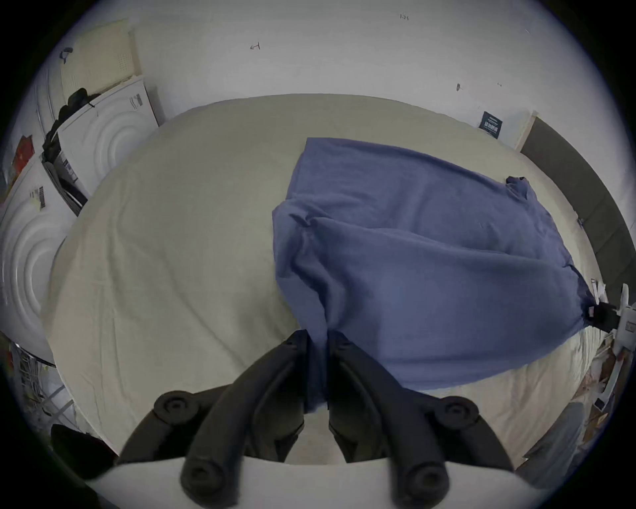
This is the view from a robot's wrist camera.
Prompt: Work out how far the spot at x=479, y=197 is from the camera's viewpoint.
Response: approximately 9.2 in

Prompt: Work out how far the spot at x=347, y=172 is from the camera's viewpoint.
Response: approximately 9.3 in

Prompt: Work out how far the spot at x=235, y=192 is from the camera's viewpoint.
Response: approximately 8.6 in

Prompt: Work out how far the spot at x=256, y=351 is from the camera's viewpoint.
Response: approximately 5.0 in

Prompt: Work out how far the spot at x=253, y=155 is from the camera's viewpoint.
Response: approximately 10.5 in

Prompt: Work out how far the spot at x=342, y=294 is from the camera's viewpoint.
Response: approximately 5.9 in

